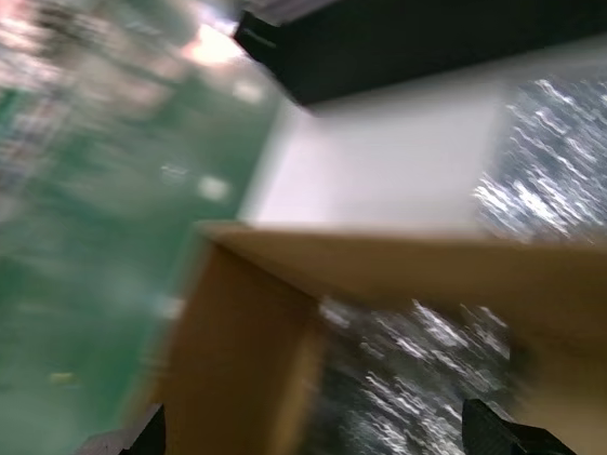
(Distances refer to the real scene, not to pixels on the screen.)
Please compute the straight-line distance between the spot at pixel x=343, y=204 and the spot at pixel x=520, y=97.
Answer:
19.9 centimetres.
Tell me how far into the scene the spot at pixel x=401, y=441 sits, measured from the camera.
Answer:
31.6 centimetres.
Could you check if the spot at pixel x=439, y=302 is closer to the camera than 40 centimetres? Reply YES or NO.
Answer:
YES.
